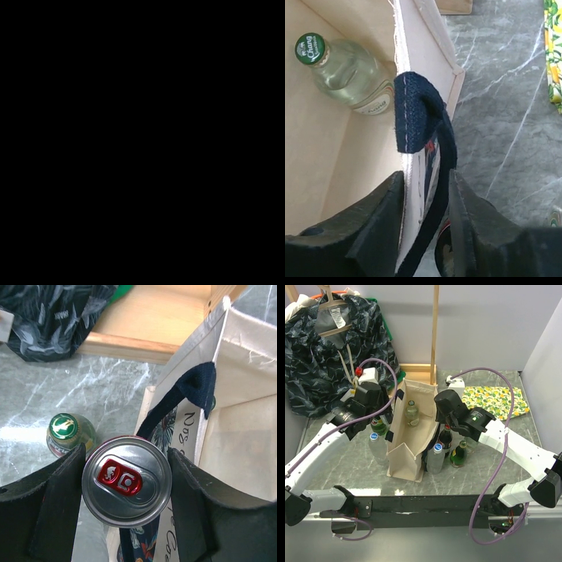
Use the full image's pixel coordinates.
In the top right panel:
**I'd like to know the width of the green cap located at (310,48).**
About 2.6 cm

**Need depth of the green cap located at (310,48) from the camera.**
About 23.7 cm

